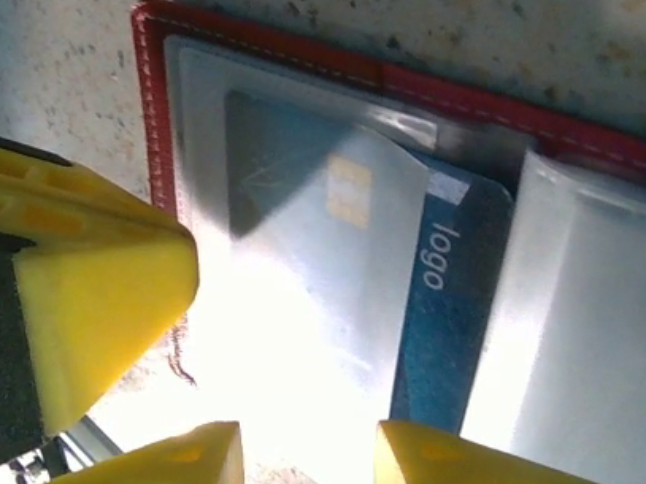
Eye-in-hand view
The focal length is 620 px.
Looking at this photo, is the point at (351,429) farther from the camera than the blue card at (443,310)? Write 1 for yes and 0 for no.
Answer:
1
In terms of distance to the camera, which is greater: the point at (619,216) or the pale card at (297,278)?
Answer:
The pale card at (297,278) is deeper.
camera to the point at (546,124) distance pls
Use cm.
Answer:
The depth is 8.0 centimeters.
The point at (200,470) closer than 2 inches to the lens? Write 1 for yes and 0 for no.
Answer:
0
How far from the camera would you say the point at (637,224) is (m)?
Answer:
It's about 0.071 meters away.
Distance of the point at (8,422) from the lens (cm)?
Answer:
Roughly 10.1 centimeters.
